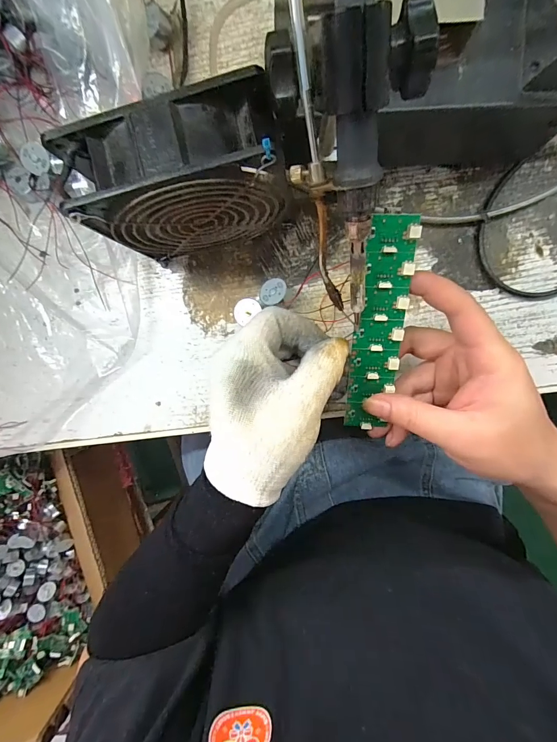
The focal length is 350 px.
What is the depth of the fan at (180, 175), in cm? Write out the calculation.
Opposite edges: (60, 206), (279, 144)
True size: about 15.1 cm
Size in pixels = sqrt((279 - 60)^2 + (206 - 144)^2) = 228 px
Depth = focal length * true size / size in pixels = 350 * 15.1 / 228 = 23.2 cm
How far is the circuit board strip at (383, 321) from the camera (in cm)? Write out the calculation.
Opposite edges: (397, 213), (362, 429)
True size: about 13.8 cm
Size in pixels = sqrt((397 - 362)^2 + (429 - 213)^2) = 219 px
Depth = focal length * true size / size in pixels = 350 * 13.8 / 219 = 22.1 cm
